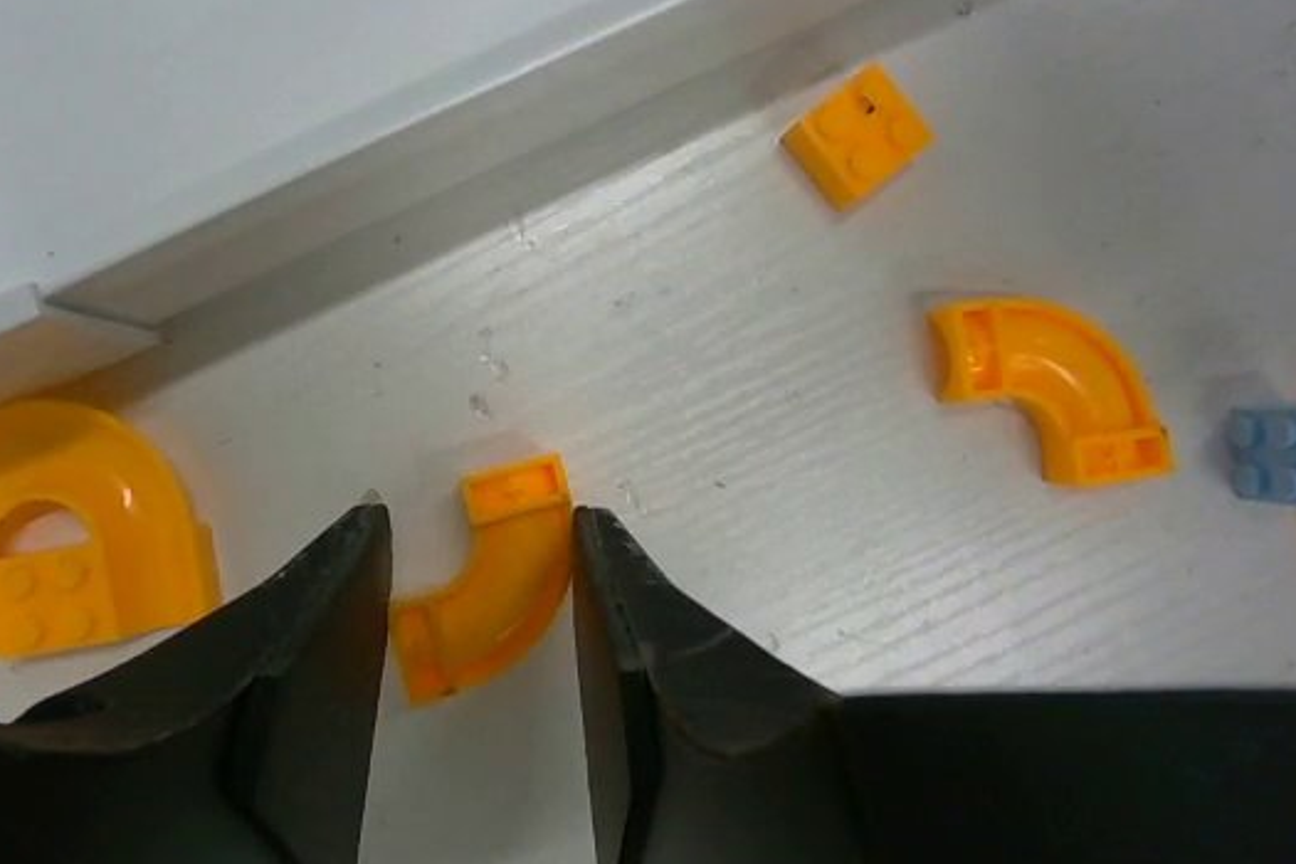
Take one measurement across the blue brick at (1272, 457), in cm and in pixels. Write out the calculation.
True span ≈ 1.5 cm
Edges: (1272, 406), (1272, 499)
Span in the image = 499 - 406 = 93 px
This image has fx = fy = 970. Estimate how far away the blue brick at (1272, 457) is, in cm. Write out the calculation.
Depth = focal length * true span / span in the image = 970 * 1.5 / 93 = 15.6 cm
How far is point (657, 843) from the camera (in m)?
0.073
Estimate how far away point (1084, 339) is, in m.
0.155
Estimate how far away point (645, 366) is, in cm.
15.9
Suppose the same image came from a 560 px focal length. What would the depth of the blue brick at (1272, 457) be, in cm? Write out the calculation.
Depth = focal length * true span / span in the image = 560 * 1.5 / 93 = 9.0 cm
